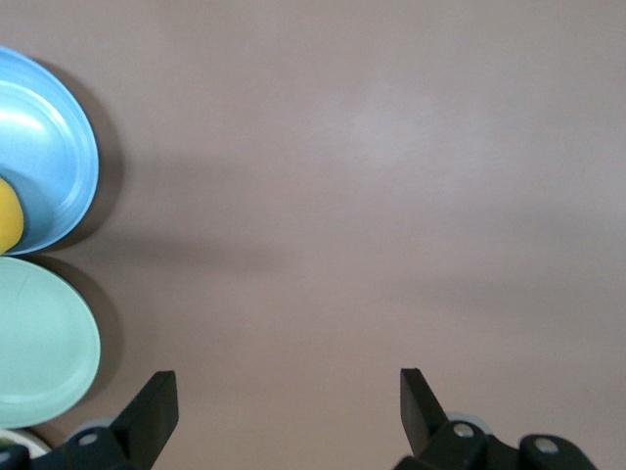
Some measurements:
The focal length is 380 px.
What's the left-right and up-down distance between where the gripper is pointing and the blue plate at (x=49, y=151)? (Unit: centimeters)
Left 25.5 cm, then up 12.0 cm

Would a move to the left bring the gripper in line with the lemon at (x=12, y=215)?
Yes

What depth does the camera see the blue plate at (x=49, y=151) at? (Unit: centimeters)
37.8 cm

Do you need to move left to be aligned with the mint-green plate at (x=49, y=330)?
Yes

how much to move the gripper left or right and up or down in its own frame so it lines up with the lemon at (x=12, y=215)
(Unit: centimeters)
Left 27.7 cm, then up 5.6 cm

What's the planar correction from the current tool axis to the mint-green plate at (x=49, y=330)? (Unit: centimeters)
Left 28.3 cm, then down 7.4 cm

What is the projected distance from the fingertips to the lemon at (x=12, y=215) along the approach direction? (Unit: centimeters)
20.5 cm

